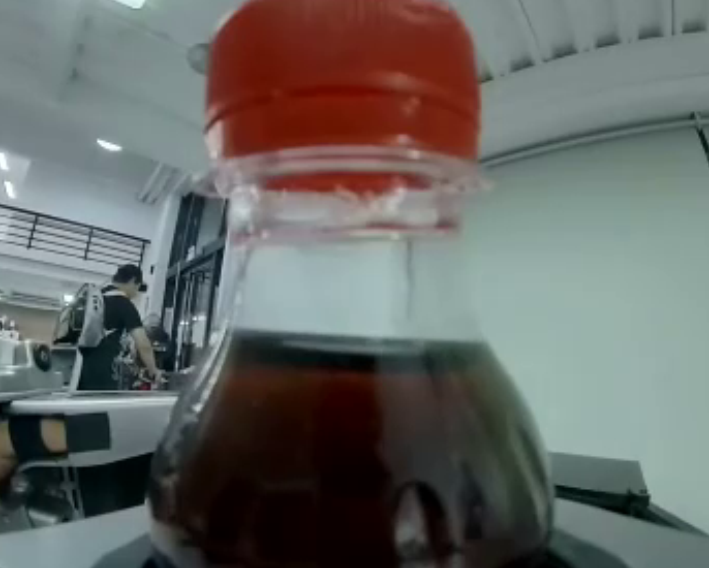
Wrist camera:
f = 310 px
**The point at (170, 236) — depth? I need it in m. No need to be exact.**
6.2 m

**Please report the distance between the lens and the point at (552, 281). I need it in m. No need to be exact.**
1.4 m

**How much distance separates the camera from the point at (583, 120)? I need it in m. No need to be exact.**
1.4 m

